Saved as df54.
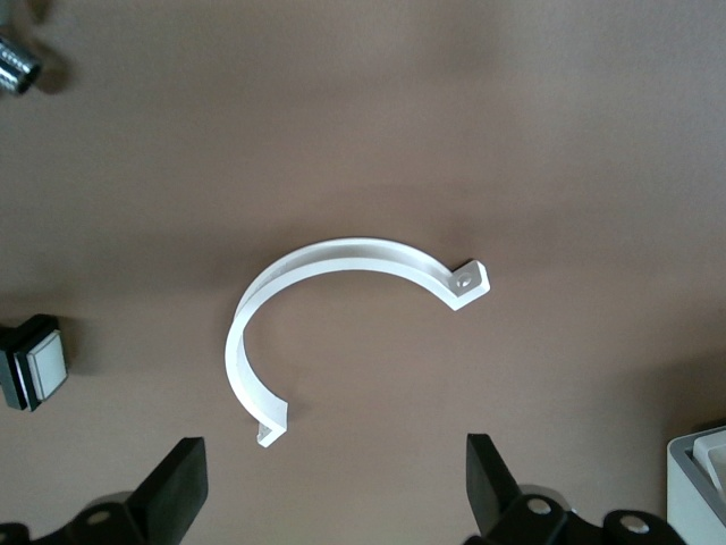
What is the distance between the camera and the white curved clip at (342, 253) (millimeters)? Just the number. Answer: 247
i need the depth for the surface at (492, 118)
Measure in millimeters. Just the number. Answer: 225
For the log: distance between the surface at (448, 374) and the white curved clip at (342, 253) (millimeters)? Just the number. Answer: 135
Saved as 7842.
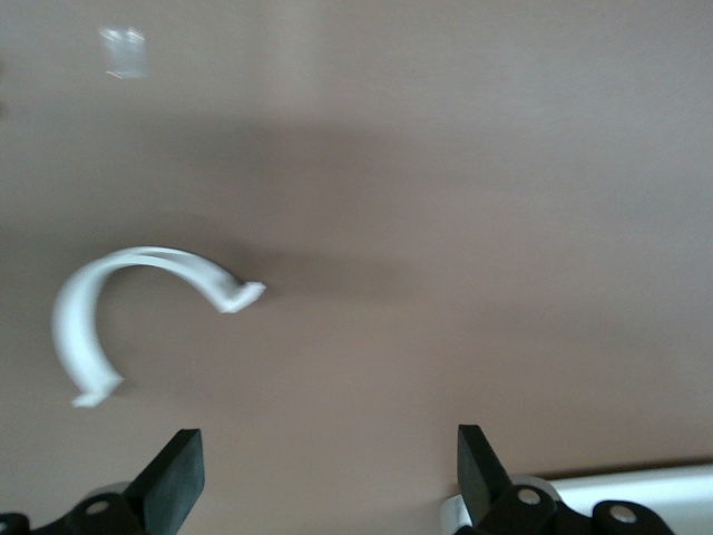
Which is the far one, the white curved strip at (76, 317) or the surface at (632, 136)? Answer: white curved strip at (76, 317)
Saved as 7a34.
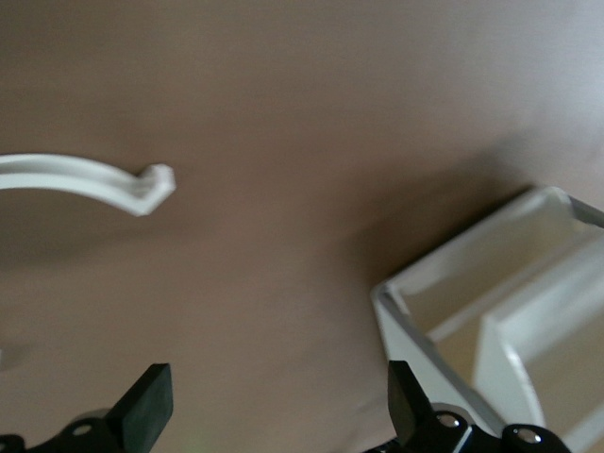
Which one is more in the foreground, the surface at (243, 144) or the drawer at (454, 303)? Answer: surface at (243, 144)
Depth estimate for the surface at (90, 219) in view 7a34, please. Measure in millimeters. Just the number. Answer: 229
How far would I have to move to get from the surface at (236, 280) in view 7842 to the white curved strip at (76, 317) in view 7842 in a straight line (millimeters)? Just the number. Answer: 143
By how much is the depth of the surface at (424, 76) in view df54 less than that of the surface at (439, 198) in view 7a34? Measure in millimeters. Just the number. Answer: 176
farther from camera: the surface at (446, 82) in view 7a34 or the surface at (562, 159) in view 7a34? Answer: surface at (562, 159) in view 7a34
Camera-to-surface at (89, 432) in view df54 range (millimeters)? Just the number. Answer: 327
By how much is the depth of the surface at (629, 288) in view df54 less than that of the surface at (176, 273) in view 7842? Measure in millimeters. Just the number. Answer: 69
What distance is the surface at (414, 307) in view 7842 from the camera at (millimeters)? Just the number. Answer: 357
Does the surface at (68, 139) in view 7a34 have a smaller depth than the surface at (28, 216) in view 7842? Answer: yes
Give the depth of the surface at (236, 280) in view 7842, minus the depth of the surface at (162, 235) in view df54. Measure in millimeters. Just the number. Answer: 112
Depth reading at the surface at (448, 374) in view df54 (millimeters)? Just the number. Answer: 322
